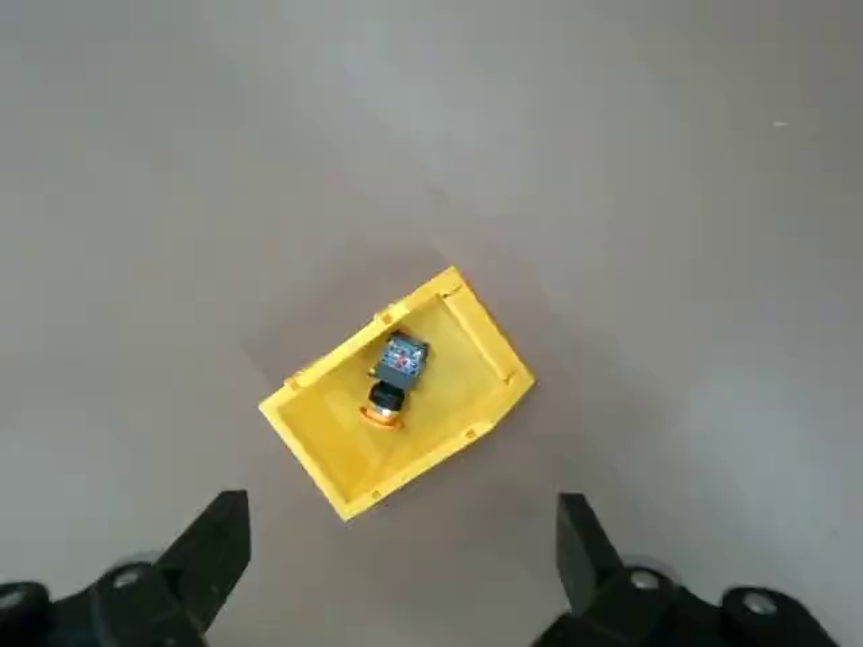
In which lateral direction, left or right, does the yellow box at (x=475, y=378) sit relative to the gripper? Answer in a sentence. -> The lateral correction needed for the yellow box is to the right.
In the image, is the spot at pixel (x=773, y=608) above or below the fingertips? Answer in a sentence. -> In the image, the spot at pixel (x=773, y=608) is below the fingertips.
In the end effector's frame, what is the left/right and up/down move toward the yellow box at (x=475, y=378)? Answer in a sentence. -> To line the gripper up with the yellow box at (x=475, y=378) in its own frame, it should move 39 mm to the right and 27 mm down.
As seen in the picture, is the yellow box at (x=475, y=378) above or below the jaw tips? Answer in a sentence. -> The yellow box at (x=475, y=378) appears above the jaw tips in the picture.
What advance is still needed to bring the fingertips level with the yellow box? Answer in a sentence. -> In the pointing direction, the distance still to close between the jaws and the yellow box is 292 mm.
